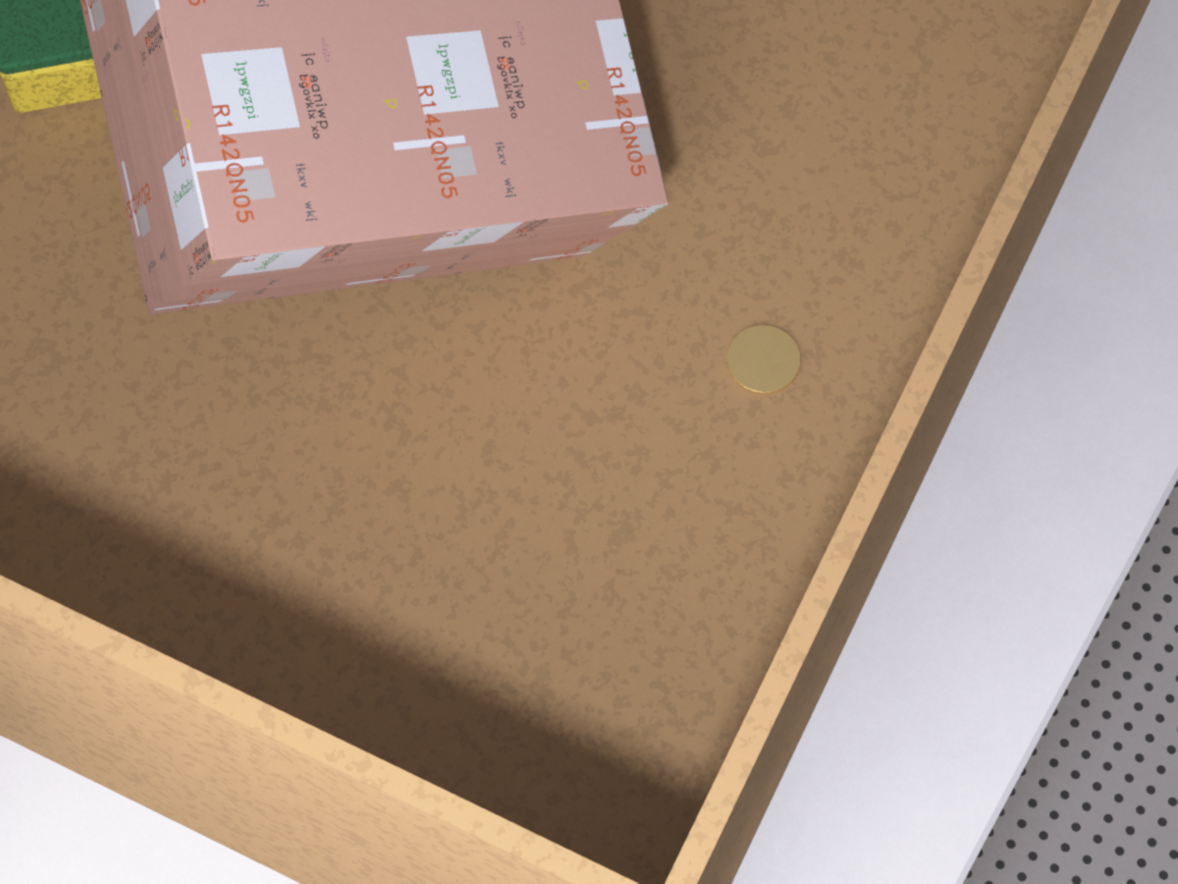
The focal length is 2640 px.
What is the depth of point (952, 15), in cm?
93.0
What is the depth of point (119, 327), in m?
0.879
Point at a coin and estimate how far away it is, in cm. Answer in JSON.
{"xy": [763, 359], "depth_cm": 87.5}
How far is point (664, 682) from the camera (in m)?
0.833
